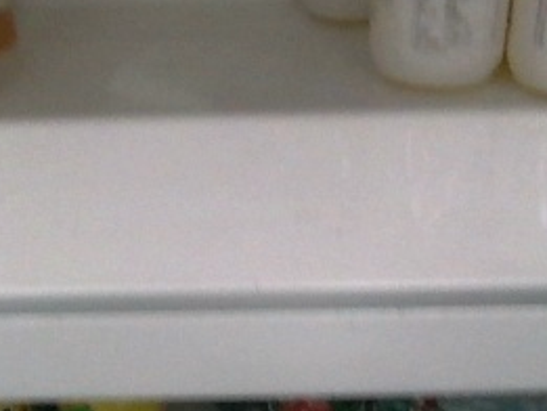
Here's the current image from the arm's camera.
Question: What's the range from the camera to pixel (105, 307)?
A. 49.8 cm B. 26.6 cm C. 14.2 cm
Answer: B.

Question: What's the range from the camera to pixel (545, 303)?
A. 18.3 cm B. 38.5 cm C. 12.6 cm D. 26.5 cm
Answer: D.

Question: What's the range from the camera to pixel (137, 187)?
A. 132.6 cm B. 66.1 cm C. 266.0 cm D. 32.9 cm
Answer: D.

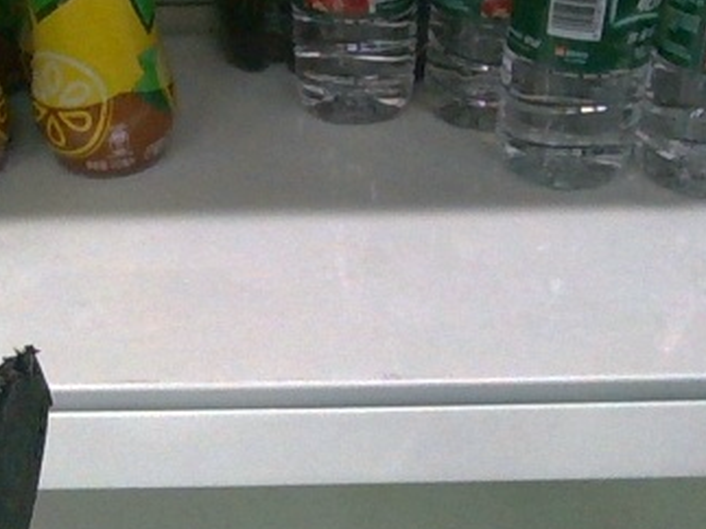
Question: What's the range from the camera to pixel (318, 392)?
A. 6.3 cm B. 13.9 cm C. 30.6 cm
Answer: C.

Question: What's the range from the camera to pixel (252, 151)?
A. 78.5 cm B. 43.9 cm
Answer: B.

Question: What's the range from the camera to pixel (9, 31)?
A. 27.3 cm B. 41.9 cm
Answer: B.

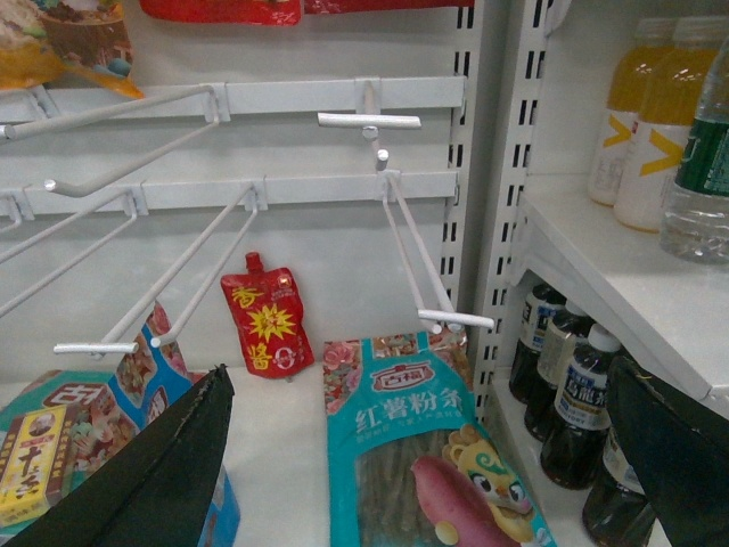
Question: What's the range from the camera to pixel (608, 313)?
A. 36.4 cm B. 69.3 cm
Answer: A.

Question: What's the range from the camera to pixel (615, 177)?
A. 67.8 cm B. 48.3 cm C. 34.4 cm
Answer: B.

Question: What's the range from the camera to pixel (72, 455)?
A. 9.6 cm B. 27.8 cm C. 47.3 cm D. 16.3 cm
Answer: B.

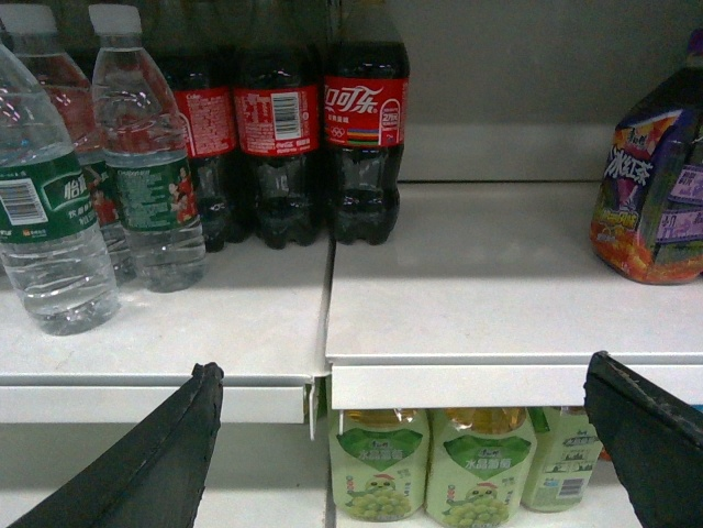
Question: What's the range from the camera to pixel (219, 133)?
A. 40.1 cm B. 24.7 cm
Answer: A.

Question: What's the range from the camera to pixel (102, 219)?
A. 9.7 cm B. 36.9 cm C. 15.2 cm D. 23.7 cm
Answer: B.

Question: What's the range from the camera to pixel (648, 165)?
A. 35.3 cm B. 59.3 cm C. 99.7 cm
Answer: A.

